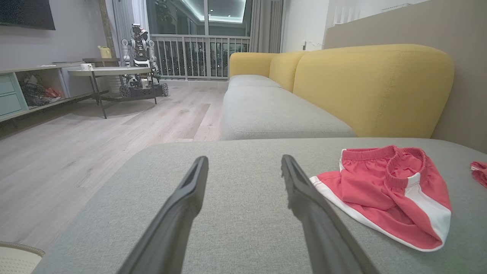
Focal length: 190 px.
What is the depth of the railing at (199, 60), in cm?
373.4
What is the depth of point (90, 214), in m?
0.297
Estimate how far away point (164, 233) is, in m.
0.061
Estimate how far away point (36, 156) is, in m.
1.161
